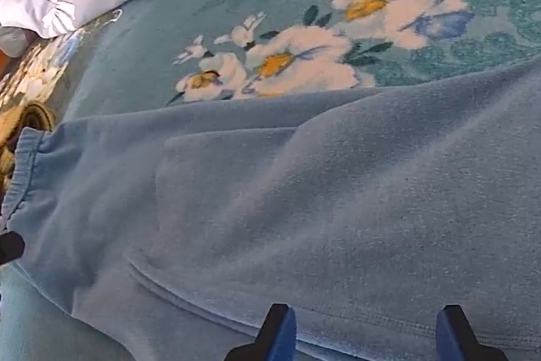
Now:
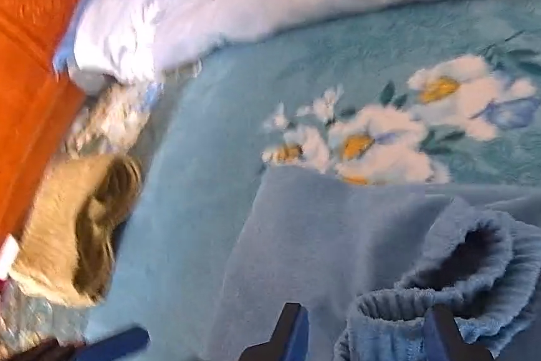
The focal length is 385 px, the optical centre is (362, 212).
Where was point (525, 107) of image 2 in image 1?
[456, 19]
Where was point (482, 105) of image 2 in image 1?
[410, 19]
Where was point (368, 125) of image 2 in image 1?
[288, 44]
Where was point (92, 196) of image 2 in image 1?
[4, 148]
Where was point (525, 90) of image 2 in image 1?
[457, 5]
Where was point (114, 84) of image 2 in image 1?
[35, 41]
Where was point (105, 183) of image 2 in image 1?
[17, 134]
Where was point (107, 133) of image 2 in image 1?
[25, 90]
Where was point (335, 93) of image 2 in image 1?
[255, 19]
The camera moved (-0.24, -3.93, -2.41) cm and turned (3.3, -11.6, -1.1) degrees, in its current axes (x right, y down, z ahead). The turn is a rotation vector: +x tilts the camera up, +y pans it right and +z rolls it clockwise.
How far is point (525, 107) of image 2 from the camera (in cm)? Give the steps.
Same point in image 1: (456, 19)
Lens distortion: too large to triangulate
Depth ≈ 23.2 cm
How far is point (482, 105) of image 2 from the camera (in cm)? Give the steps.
Same point in image 1: (410, 19)
Lens distortion: too large to triangulate
Depth ≈ 24.8 cm
